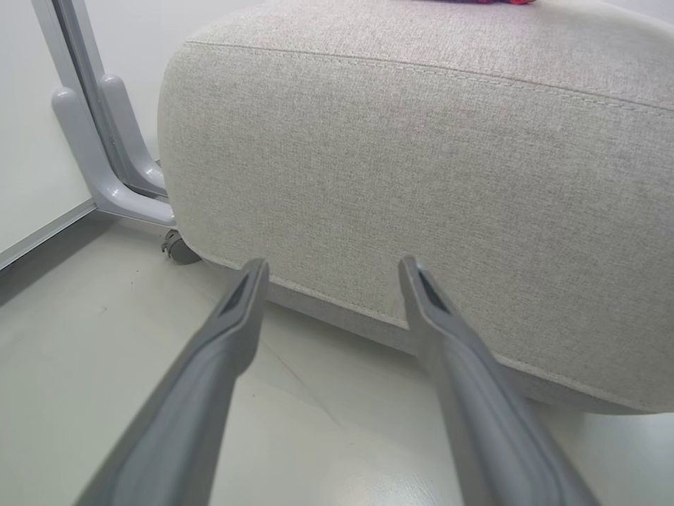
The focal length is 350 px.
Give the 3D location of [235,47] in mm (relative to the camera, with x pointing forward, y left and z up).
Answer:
(268, 81, 165)

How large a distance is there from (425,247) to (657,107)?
0.523 feet

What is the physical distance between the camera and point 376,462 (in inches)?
13.77

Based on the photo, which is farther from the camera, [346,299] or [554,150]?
[346,299]

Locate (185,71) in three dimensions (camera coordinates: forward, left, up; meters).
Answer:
(0.290, 0.130, 0.157)

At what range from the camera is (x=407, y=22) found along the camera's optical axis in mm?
244

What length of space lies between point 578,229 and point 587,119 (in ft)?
0.216

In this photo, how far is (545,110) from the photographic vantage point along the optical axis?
7.72 inches

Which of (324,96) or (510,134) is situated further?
(324,96)

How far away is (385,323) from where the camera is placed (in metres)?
0.338

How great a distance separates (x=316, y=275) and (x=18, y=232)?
0.431m

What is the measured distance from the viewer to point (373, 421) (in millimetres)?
380

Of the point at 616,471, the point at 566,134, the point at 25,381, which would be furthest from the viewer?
the point at 25,381

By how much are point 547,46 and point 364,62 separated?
120mm

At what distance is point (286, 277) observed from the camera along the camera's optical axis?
35.5cm

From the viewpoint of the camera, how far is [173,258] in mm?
562

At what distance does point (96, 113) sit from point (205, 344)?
604 mm

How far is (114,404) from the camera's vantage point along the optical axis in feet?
1.255

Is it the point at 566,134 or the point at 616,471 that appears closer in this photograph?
the point at 566,134

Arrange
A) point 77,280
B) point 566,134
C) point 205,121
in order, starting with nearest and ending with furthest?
point 566,134 < point 205,121 < point 77,280

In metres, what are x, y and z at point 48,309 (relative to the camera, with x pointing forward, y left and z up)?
(0.474, 0.403, -0.079)

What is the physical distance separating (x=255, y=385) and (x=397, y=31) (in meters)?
0.382

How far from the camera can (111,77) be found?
0.510 metres
